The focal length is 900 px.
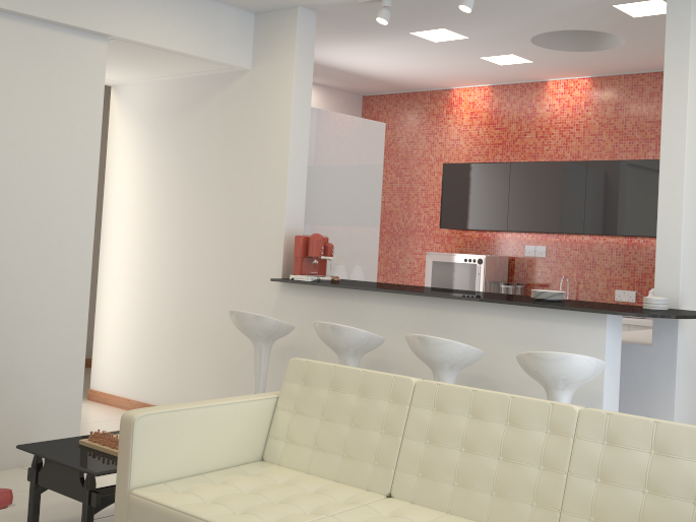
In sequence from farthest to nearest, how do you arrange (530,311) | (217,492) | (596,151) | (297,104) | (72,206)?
(596,151)
(297,104)
(72,206)
(530,311)
(217,492)

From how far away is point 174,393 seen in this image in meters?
7.32

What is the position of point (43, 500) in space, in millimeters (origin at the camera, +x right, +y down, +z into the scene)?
(-1652, 1297, 5125)

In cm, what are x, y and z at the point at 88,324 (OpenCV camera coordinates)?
(-278, 67, 997)

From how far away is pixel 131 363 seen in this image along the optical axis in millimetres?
7718

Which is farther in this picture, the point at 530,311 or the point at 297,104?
the point at 297,104

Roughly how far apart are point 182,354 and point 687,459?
4884 millimetres

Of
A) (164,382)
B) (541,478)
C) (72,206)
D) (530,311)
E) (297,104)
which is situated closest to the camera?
(541,478)

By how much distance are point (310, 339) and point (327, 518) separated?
2852 mm

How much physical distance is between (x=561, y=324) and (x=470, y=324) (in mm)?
615

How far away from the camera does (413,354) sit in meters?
5.69

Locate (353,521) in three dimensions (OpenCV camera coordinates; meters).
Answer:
(0.02, 0.99, 3.50)

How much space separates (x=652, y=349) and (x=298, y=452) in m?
2.32

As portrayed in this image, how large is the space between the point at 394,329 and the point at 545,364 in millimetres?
1538

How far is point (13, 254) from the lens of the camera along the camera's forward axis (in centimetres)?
565

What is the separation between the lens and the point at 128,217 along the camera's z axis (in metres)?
7.82

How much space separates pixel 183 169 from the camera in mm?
7329

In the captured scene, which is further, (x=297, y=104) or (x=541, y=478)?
(x=297, y=104)

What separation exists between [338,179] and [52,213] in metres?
2.26

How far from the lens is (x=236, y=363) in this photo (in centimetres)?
682

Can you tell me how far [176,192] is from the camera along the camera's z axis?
738 centimetres

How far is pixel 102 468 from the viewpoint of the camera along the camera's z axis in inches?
165

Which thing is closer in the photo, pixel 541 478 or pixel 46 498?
pixel 541 478
